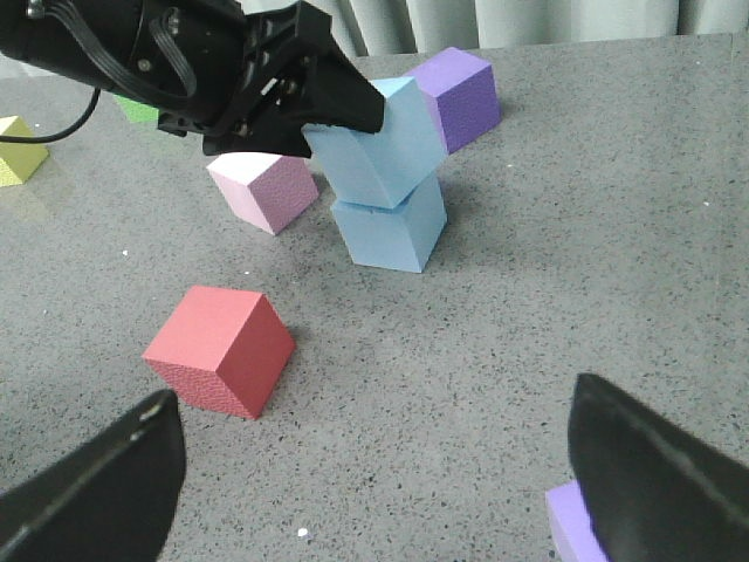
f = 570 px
The purple cube at pixel (457, 81) is located 42.3 cm from the end effector's fingertips.
